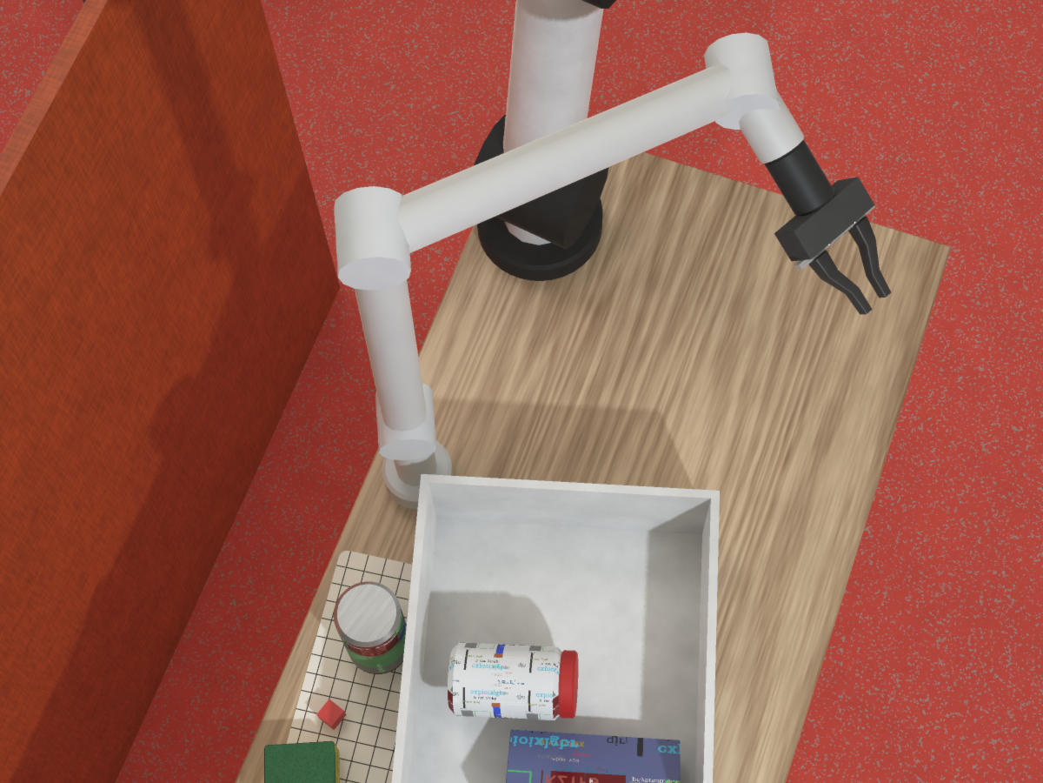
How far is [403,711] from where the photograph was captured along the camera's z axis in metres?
1.636

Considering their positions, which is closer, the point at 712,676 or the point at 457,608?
the point at 712,676

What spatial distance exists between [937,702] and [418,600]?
1075 mm

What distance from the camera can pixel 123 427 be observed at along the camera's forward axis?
2.047 metres

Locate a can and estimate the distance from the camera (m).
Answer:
[371, 626], 1.667 m

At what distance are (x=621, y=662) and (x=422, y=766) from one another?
0.748 feet

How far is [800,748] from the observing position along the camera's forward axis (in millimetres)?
2445

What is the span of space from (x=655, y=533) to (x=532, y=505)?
14.4 cm

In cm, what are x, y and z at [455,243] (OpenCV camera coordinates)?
(-10.7, -23.9, 276.8)

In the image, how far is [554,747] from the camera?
1.695 metres

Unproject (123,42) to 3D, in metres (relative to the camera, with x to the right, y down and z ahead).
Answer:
(-0.398, -0.349, 1.716)

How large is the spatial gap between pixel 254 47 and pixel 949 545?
125.5 cm

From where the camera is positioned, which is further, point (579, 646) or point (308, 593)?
point (308, 593)

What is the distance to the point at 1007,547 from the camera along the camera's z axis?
8.370 ft

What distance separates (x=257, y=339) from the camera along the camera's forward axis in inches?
95.53

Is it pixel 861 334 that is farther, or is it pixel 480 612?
pixel 861 334

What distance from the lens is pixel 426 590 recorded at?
69.22 inches

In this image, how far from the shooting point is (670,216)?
1970 millimetres
